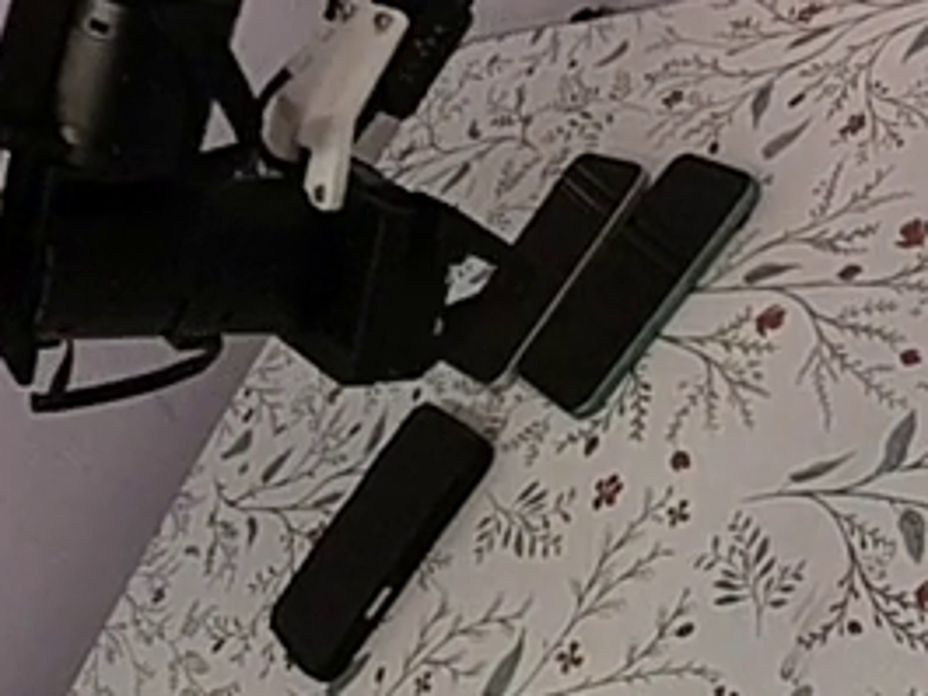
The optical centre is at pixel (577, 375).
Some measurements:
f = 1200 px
Camera-frame coordinates of the teal phone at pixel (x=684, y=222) (x right, y down, z forward), in millimeters?
(53, -75, 586)
